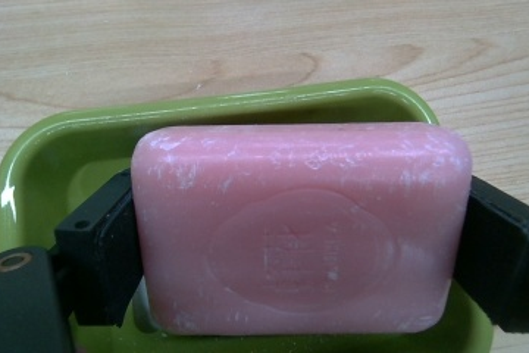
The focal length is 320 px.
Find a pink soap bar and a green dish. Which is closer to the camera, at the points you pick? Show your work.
Pink soap bar: pixel (301, 216), depth ≈ 7.0 cm
Green dish: pixel (69, 152), depth ≈ 9.3 cm
Compare the depths: 7.0 < 9.3
Answer: pink soap bar
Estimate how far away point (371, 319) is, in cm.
7.8
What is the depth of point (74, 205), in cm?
10.4
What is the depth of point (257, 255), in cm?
7.3
